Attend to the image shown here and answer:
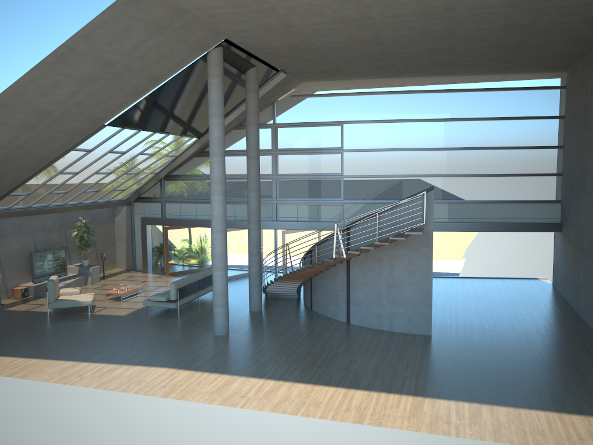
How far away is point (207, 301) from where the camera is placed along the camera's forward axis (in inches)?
635

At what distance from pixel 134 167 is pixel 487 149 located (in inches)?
467

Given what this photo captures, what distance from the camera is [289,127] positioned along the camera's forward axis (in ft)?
59.8

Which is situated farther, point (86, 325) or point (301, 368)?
point (86, 325)

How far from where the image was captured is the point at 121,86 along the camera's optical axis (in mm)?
11628

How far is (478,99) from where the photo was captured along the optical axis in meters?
17.1

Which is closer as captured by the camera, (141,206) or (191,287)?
(191,287)

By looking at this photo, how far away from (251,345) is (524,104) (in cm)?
1200

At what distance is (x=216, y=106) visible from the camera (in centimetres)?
1218

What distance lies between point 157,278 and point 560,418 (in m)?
15.1

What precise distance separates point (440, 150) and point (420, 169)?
3.02 ft

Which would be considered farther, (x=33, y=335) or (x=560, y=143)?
(x=560, y=143)

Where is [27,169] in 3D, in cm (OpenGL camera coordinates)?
(-701, 138, -1338)

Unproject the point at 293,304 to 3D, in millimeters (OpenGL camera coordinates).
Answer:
(-97, -2496, -15646)

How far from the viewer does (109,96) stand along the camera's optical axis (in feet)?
38.8

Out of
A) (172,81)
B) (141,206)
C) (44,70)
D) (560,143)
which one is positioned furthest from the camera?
(141,206)

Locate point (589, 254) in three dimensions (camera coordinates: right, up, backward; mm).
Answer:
(7603, -833, -13311)

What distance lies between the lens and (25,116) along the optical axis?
35.4 ft

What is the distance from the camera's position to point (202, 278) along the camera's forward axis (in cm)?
1603

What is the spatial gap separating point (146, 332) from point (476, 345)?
8.01 metres

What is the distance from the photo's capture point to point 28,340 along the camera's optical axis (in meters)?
12.4

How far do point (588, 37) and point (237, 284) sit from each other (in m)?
12.9

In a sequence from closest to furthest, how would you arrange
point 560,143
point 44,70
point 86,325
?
point 44,70
point 86,325
point 560,143
